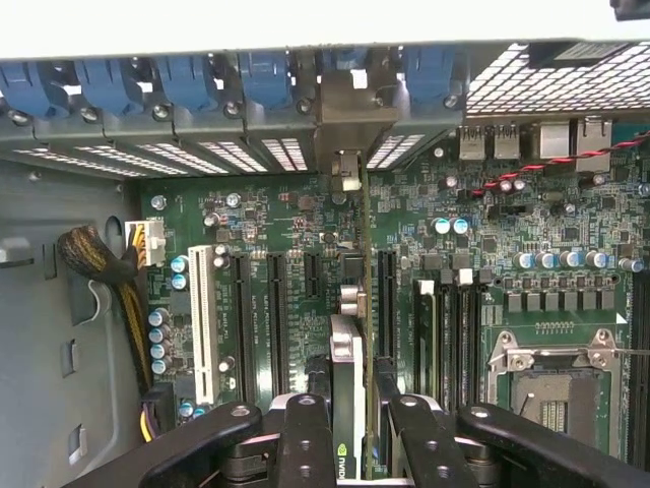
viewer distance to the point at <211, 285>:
21.8 cm
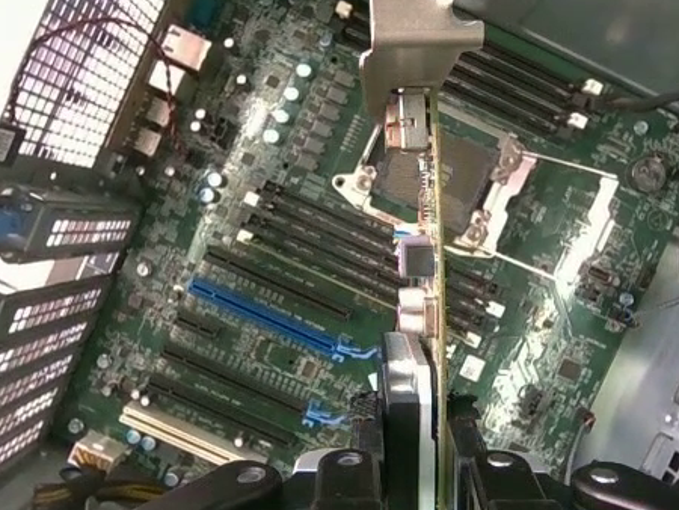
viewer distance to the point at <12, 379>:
28.2 cm
